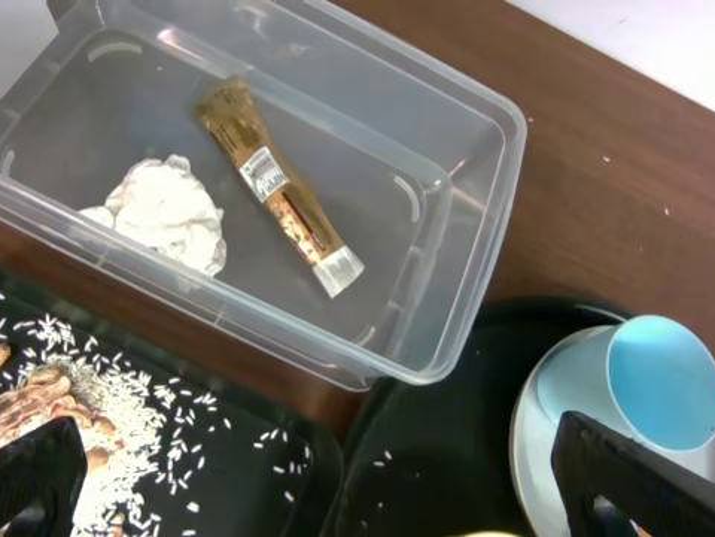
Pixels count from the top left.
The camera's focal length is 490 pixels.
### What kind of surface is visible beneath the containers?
A dark brown, wood-look surface

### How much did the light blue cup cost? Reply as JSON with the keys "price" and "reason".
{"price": null, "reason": "The photo doesn't show what the cup cost."}

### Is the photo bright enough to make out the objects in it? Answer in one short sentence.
Yes, it is bright enough to make out the objects clearly.

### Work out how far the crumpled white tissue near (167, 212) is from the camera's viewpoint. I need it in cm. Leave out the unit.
27.9

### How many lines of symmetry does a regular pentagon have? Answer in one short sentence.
A regular pentagon has five lines of symmetry.

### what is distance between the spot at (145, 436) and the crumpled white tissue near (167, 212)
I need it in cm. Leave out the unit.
13.5

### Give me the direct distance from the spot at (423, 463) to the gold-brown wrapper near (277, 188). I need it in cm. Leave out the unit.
20.7

